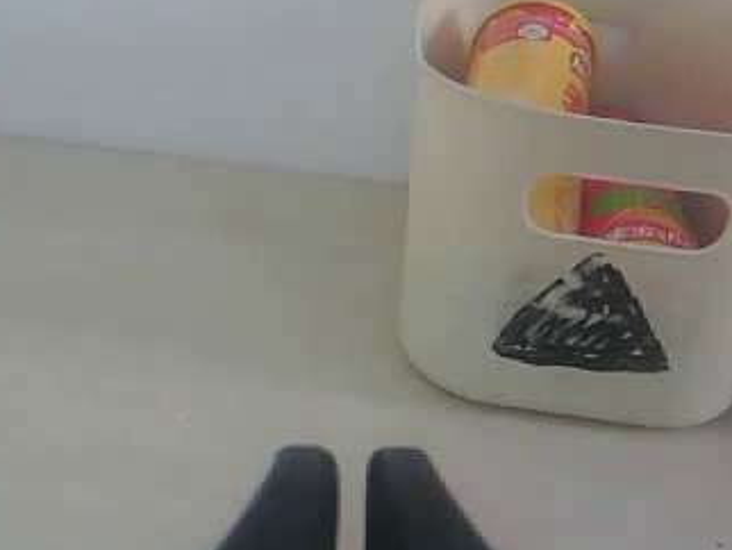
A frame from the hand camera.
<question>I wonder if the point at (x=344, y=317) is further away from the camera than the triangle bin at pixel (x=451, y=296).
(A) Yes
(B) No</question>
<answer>(A)</answer>
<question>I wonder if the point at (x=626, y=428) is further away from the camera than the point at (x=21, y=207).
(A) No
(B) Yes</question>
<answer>(A)</answer>
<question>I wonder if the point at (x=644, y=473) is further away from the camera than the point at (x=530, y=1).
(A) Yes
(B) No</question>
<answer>(B)</answer>
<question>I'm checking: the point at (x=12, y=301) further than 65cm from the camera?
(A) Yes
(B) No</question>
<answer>(B)</answer>
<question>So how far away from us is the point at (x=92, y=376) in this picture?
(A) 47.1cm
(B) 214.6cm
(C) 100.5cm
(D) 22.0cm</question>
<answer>(A)</answer>
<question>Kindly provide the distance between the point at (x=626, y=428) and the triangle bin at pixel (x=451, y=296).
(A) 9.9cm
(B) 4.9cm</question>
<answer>(A)</answer>
